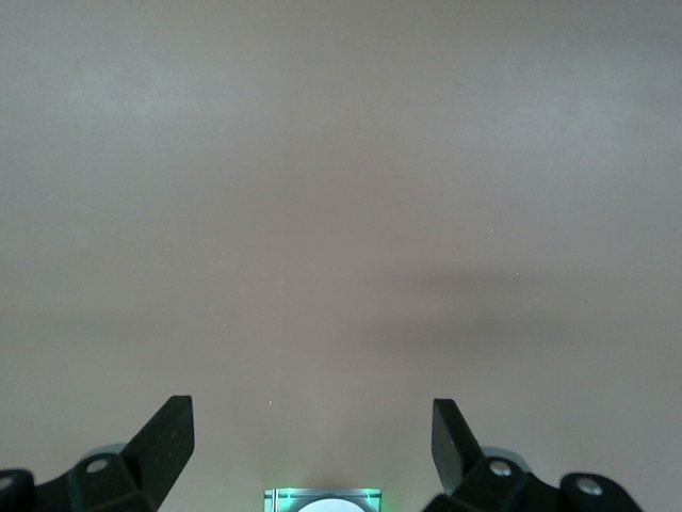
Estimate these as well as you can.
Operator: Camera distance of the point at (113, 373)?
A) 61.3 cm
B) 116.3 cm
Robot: A
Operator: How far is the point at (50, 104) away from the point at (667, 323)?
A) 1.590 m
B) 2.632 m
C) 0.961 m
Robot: C
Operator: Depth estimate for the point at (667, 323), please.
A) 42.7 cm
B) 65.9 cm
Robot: B
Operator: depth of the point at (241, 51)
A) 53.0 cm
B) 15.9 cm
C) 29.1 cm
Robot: A
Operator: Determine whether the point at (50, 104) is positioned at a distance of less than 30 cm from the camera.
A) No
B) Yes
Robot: A
